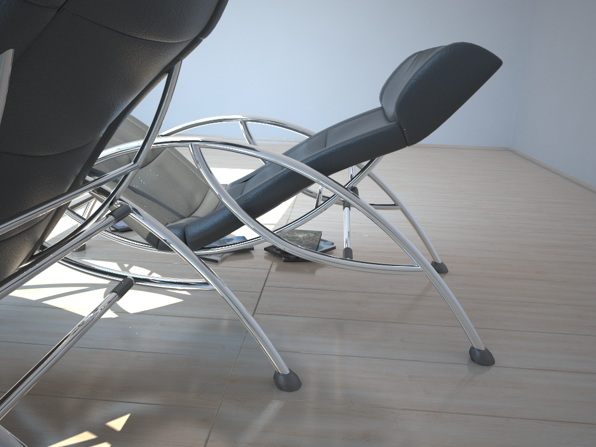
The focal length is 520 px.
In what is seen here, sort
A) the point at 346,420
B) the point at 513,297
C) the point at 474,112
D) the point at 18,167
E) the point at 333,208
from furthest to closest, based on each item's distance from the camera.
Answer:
the point at 474,112
the point at 333,208
the point at 513,297
the point at 346,420
the point at 18,167

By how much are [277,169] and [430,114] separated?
771 mm

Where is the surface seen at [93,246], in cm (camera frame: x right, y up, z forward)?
(-101, -11, 254)

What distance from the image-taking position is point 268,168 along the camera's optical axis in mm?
2117

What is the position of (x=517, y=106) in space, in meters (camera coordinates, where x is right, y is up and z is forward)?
(2.54, 1.35, 5.96)

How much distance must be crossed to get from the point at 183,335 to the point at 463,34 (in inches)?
209

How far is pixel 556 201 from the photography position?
3.75 meters

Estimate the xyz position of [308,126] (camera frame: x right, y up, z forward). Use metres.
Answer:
(0.12, 1.19, 6.27)

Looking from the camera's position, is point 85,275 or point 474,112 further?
point 474,112

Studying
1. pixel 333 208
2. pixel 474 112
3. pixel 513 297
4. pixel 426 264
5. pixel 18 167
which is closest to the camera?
pixel 18 167

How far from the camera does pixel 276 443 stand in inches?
49.2

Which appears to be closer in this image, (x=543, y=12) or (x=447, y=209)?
(x=447, y=209)

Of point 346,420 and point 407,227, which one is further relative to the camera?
point 407,227

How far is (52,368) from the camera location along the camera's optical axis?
1522mm

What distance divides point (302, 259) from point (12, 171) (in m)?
1.70

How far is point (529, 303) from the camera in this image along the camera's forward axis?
2055 millimetres

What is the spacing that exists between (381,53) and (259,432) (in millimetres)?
5405

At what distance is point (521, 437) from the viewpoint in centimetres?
129

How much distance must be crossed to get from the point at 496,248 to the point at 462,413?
1.49 m

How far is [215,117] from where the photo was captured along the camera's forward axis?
224cm

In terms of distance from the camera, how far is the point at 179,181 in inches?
82.3

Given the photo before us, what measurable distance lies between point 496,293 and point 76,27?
1929mm

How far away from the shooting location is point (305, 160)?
155 centimetres
